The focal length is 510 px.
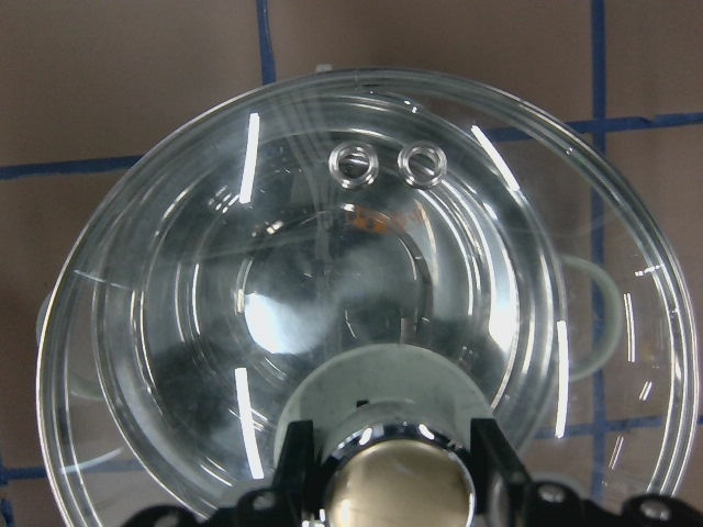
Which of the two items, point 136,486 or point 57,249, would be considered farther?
point 57,249

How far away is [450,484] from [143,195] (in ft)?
0.47

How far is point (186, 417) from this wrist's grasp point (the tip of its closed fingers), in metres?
0.12

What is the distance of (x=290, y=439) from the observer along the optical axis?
0.14m

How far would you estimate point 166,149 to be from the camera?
0.18 metres

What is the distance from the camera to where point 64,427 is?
18.4 cm

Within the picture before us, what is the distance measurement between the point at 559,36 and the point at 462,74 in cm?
8.3

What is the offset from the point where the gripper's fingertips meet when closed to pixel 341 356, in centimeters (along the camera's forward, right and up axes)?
(0.2, -1.6, 2.9)

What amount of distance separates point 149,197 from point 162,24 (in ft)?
0.90

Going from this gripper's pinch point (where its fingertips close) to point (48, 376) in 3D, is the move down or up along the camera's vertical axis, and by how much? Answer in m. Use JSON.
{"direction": "up", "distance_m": 0.019}

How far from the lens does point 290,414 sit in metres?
0.15

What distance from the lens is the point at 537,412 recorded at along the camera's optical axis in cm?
25.8

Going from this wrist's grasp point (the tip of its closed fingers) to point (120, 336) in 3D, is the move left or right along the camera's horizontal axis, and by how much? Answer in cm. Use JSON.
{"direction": "left", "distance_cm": 10.7}

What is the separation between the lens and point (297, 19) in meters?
0.40

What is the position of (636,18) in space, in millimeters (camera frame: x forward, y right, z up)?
(408, 225, 196)

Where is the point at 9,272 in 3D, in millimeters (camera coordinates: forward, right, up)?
(419, -289, -10)

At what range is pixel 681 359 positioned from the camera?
0.615ft

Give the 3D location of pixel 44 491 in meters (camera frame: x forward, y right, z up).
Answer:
(0.436, -0.272, -0.200)

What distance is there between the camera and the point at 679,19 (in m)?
0.41

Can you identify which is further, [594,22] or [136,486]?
[594,22]

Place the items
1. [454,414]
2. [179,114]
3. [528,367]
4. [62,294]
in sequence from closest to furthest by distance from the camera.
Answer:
[454,414] → [62,294] → [528,367] → [179,114]

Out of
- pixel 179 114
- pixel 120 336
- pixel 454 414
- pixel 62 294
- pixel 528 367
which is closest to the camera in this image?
pixel 454 414

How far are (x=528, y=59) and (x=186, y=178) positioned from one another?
0.32 m

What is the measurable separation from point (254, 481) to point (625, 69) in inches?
16.22

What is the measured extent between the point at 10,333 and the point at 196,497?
30.7 cm

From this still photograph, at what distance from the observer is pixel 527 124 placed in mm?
187
